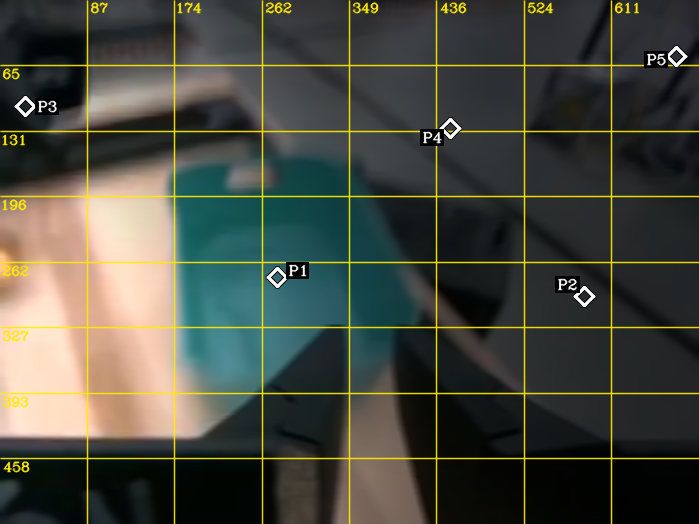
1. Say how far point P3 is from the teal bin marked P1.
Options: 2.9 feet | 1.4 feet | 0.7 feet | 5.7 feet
0.7 feet
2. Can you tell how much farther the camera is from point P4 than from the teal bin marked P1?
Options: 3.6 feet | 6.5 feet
6.5 feet
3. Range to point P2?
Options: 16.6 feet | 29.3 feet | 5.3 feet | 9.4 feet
5.3 feet
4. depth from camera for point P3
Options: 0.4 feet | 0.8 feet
0.8 feet
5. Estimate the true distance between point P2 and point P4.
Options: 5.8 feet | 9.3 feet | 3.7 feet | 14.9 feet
3.7 feet
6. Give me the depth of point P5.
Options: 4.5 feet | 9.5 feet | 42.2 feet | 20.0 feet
9.5 feet
